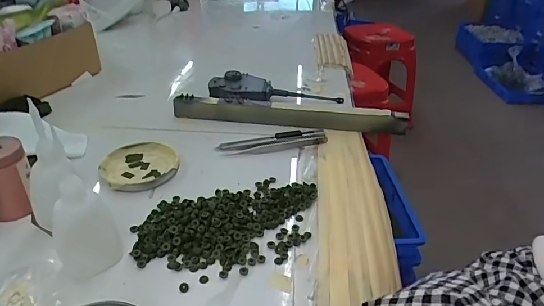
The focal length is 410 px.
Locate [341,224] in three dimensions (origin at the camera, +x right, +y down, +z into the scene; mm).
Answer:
(61, 62, 356)

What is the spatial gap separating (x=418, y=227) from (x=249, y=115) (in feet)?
1.988

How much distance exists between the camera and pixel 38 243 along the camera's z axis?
1.138 feet

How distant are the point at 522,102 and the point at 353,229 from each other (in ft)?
8.624

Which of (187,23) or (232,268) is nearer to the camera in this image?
(232,268)

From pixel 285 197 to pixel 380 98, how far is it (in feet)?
3.991

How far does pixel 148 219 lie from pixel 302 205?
0.142m

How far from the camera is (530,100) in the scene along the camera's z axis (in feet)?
8.188

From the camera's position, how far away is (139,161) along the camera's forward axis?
44.7cm

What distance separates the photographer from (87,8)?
85.1 centimetres

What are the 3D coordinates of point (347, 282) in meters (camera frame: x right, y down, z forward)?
(0.057, 0.098, 0.306)

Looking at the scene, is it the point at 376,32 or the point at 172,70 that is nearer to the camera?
the point at 172,70

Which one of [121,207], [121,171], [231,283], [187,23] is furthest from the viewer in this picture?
[187,23]

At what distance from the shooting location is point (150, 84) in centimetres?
99.2

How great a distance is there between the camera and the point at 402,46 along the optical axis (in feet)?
6.554

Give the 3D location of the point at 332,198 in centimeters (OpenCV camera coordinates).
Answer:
(5.8, 4.4, 38.7)

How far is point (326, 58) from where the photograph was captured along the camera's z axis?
736 mm

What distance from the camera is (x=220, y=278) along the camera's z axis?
312 mm

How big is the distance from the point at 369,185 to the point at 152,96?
731mm

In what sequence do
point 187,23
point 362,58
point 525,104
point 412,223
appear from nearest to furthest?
point 412,223
point 187,23
point 362,58
point 525,104

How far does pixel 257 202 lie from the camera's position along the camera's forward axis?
387 millimetres

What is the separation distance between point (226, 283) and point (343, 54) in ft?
1.885

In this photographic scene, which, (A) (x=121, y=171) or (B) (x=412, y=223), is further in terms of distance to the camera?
(B) (x=412, y=223)
